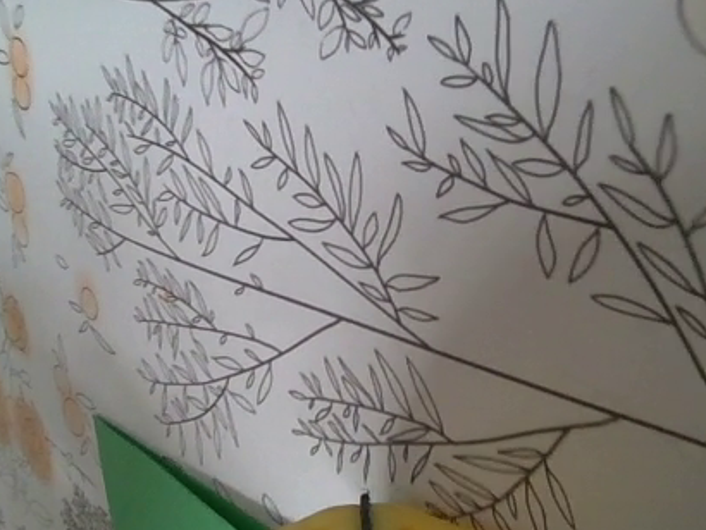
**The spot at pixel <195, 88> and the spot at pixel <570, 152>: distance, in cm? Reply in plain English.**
About 6.5 cm, straight-line.

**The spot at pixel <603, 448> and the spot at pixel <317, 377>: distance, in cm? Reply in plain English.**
About 4.5 cm, straight-line.

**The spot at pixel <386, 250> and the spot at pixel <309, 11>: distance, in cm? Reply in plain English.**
About 3.2 cm, straight-line.

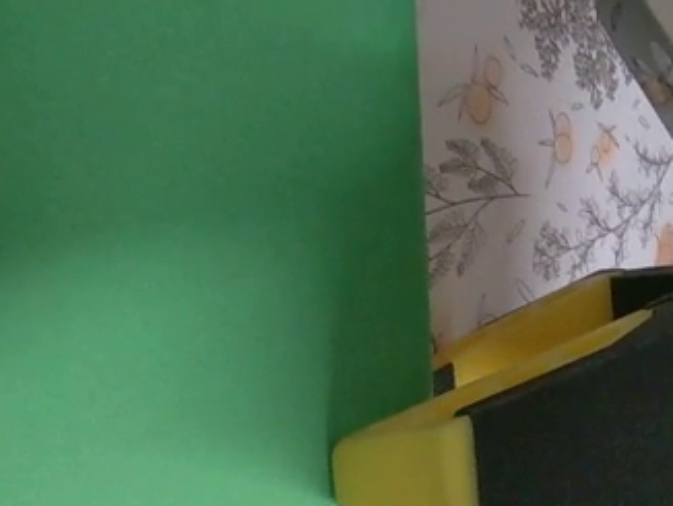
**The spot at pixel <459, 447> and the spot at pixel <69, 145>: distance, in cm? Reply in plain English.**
About 7.6 cm, straight-line.

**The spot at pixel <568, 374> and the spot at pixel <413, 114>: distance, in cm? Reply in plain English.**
About 6.7 cm, straight-line.

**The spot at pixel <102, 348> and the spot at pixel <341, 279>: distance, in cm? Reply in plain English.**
About 5.0 cm, straight-line.

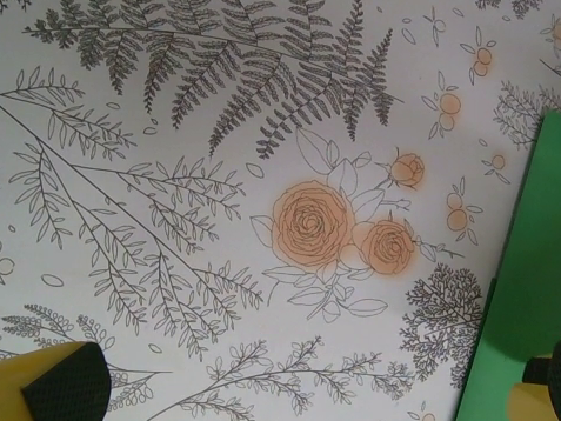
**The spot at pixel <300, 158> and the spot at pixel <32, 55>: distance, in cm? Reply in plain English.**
About 11.4 cm, straight-line.

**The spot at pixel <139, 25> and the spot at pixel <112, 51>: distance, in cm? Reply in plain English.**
About 1.6 cm, straight-line.

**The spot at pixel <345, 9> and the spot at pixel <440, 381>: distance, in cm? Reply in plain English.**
About 19.2 cm, straight-line.

